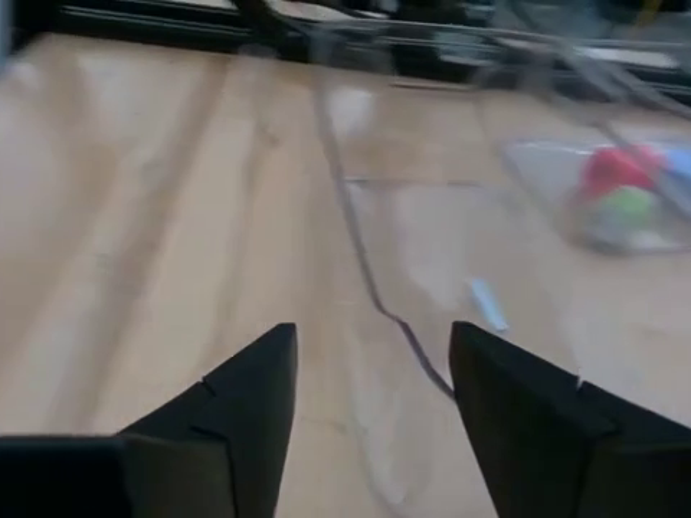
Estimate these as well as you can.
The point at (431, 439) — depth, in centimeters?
19.0 centimeters

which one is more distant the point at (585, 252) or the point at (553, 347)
the point at (585, 252)

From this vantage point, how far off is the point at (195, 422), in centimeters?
6.0 centimeters

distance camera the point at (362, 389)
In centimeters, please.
19.9 centimeters

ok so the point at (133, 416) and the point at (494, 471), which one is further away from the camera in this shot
the point at (133, 416)

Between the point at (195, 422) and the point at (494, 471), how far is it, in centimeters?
5.5 centimeters

